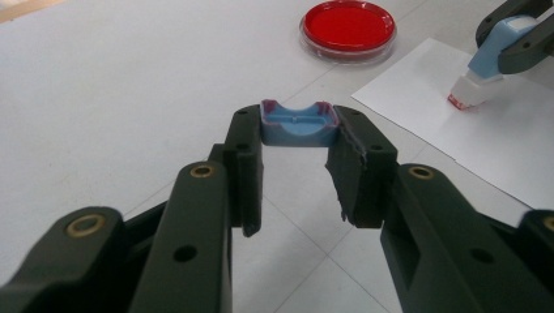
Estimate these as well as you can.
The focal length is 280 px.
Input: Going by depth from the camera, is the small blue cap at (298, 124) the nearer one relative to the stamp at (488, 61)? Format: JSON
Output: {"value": true}
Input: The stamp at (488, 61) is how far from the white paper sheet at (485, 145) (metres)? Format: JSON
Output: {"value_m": 0.050}
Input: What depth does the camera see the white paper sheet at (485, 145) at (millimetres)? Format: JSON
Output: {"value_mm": 175}
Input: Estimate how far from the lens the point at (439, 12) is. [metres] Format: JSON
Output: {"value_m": 0.268}
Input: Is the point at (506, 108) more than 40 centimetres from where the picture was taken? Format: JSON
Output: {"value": false}
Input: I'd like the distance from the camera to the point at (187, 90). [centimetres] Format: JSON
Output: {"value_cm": 21.6}
